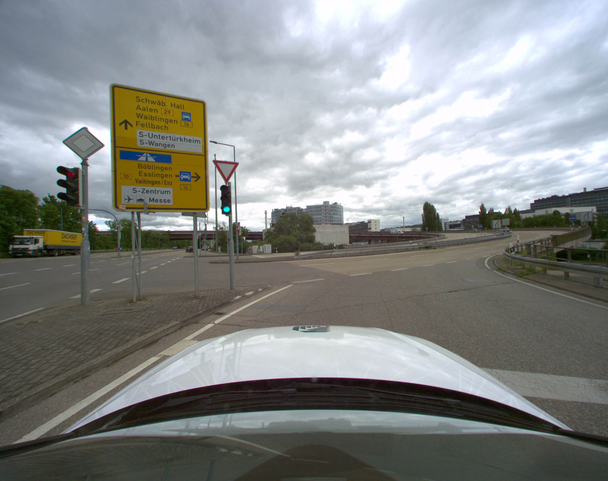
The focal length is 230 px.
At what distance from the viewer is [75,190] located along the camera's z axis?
536cm

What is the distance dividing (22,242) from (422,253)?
5199 centimetres

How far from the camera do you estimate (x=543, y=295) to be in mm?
6175

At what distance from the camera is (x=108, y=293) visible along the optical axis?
7.75 metres

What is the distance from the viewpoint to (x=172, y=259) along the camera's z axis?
2522 centimetres

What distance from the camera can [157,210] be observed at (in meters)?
6.14

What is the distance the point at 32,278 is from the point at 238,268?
31.8ft

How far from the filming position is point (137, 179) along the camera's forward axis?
19.8 ft

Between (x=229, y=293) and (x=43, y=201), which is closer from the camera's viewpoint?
(x=229, y=293)

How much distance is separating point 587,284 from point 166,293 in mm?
13421

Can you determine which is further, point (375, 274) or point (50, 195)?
point (50, 195)

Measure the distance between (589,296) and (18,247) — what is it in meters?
52.9

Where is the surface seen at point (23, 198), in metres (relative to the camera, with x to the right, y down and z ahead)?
(-42.71, -6.06, 34.14)

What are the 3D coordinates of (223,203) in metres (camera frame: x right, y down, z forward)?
(-2.65, -1.09, 7.16)

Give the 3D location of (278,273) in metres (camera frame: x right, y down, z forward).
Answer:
(-1.55, 1.80, 11.92)

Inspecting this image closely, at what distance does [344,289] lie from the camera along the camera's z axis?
754 cm

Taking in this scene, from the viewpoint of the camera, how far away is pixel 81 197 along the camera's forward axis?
215 inches

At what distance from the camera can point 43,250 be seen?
33.2m

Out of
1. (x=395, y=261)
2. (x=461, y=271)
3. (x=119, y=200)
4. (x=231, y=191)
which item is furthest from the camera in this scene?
(x=395, y=261)

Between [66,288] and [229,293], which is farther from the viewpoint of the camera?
[66,288]

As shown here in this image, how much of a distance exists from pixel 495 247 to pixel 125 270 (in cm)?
3642

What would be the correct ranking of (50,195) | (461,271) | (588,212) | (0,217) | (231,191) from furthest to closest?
(50,195), (588,212), (0,217), (461,271), (231,191)

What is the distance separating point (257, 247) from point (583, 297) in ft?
148
